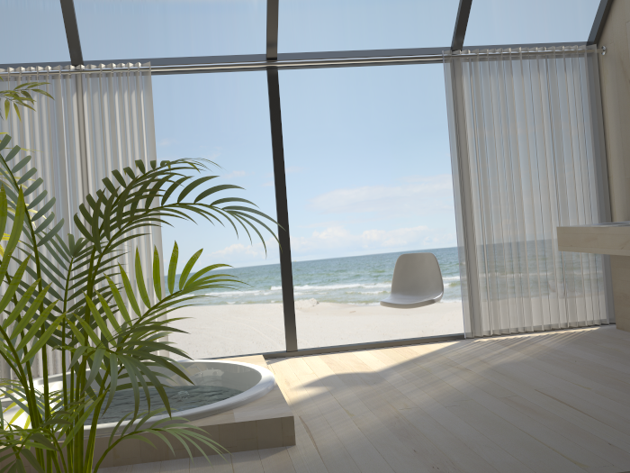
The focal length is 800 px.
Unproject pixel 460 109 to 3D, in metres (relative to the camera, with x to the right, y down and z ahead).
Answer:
(1.06, -0.92, 5.74)

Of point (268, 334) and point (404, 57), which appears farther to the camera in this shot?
point (268, 334)

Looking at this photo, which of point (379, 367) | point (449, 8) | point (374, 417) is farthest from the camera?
point (449, 8)

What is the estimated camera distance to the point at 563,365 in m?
4.70

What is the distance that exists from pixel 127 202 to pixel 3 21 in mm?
13875

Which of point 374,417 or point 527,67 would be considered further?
point 527,67

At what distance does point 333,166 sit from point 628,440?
42.7 ft

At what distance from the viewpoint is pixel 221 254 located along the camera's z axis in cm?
1581

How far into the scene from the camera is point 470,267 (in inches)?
228

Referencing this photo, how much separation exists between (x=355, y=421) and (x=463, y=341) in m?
2.20

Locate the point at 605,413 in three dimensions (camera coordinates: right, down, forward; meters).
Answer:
(1.30, 0.79, 3.61)

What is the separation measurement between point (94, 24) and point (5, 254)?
14.3 m

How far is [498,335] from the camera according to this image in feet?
19.3

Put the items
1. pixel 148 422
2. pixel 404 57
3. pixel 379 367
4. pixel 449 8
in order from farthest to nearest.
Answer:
pixel 449 8, pixel 404 57, pixel 379 367, pixel 148 422

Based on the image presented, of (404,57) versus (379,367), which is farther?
(404,57)

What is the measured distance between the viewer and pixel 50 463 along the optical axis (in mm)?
1886

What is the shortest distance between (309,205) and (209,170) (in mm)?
2107

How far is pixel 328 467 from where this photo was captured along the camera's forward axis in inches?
124

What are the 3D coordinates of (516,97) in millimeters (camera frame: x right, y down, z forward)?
(1483, -1022, 5809)

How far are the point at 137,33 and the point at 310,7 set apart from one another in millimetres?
3479

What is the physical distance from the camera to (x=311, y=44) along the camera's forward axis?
15940 mm

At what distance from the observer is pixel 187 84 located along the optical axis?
1562 cm

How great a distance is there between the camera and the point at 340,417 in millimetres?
3887
